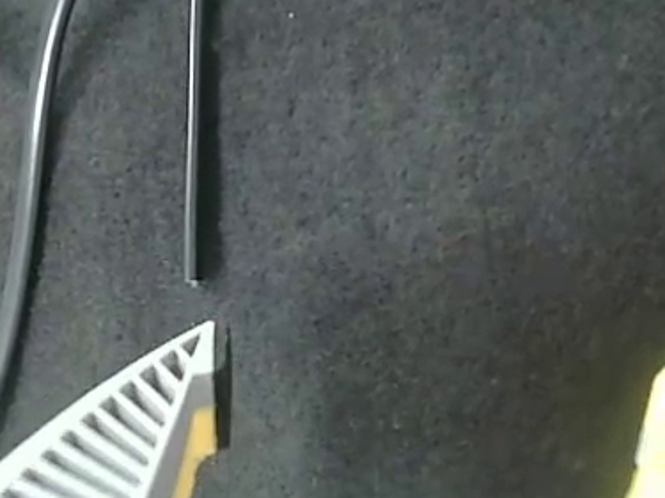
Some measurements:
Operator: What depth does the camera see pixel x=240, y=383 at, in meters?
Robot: 0.145
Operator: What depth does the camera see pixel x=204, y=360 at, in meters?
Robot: 0.117
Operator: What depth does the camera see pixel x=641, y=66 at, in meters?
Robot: 0.132
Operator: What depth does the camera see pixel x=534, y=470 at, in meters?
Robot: 0.134
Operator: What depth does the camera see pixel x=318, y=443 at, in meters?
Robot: 0.142
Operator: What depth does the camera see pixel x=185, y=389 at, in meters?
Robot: 0.110
